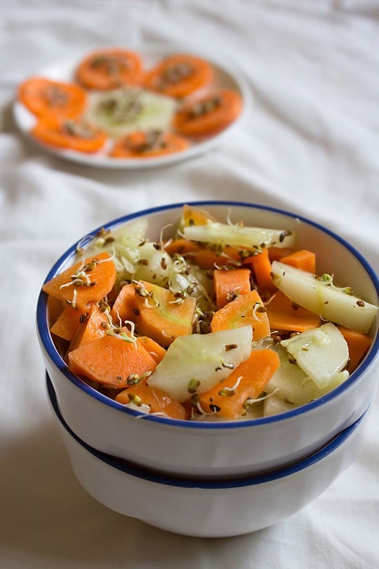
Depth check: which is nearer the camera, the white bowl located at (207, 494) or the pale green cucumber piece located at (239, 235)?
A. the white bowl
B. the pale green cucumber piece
A
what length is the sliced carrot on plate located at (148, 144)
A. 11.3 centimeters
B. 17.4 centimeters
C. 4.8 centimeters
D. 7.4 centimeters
C
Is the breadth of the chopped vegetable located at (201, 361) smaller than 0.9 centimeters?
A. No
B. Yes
A
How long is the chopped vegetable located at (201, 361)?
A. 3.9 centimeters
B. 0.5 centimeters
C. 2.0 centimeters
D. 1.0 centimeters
A
